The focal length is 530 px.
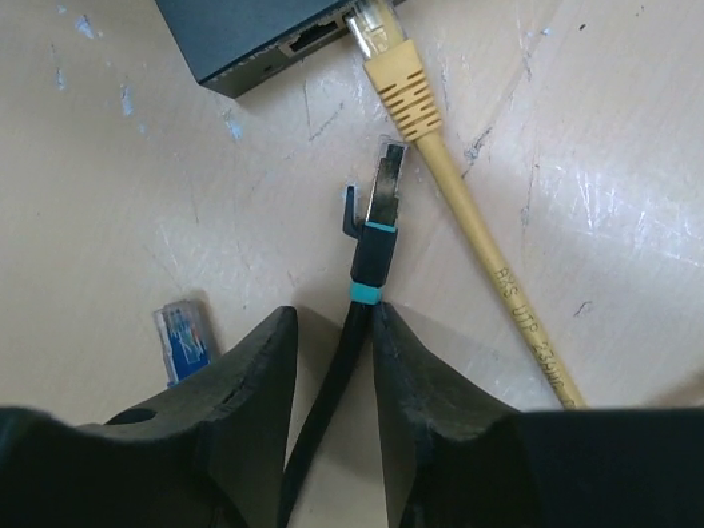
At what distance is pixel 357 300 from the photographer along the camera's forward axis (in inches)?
5.60

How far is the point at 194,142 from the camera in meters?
0.15

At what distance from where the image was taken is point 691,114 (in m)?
0.13

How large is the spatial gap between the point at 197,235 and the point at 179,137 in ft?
0.09

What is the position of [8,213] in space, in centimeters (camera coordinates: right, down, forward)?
(-10.2, -1.5, 15.5)

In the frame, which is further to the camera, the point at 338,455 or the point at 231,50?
the point at 338,455

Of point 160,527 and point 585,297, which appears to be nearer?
point 160,527

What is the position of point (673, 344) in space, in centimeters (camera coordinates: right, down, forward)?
(8.8, 2.2, 14.3)

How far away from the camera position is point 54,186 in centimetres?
15.3

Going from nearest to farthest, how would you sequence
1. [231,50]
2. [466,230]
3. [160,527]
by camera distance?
[160,527], [231,50], [466,230]

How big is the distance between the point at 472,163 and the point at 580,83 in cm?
3.4

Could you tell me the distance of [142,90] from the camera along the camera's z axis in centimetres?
14.5

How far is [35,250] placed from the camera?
156mm

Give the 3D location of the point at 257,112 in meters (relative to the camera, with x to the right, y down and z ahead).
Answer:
(-0.026, -0.041, 0.144)

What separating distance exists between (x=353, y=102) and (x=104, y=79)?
7.0cm

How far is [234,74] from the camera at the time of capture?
0.407 ft

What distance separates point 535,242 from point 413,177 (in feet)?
0.12

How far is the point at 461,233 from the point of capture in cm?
14.4

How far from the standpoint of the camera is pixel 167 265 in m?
0.15

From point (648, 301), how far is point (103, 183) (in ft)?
0.51

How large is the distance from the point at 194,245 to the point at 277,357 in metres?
0.06

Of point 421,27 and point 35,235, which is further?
point 35,235

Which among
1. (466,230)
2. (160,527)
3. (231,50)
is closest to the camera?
(160,527)
